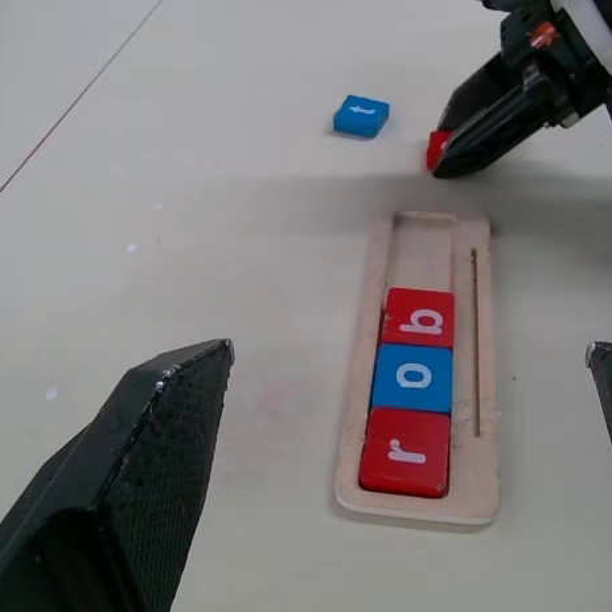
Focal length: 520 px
The wooden tray at pixel <435, 251> — how wide is it in reality?
Options: 4.1 centimeters | 12.5 centimeters | 5.9 centimeters | 8.6 centimeters
5.9 centimeters
the blue block at pixel <418, 366> how wide
Options: 5.0 centimeters | 3.0 centimeters
3.0 centimeters
